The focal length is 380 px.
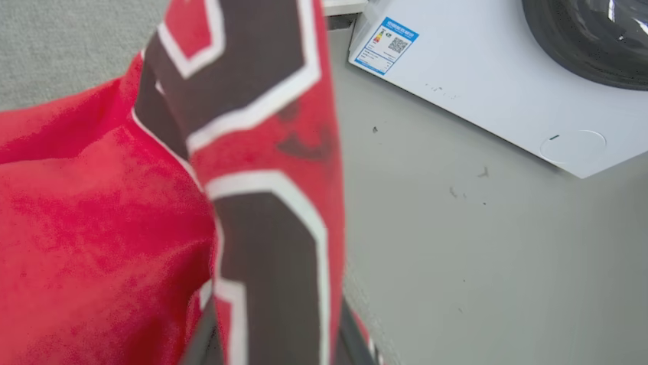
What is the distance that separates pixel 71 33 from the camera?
0.16 meters

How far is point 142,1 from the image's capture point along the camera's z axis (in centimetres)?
18.9

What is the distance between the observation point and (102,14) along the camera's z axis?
17.2cm

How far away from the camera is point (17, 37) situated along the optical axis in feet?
0.47

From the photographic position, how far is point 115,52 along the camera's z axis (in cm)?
16.4

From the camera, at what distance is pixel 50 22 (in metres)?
0.16

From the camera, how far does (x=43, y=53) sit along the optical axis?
0.479ft

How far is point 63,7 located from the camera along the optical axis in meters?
0.16
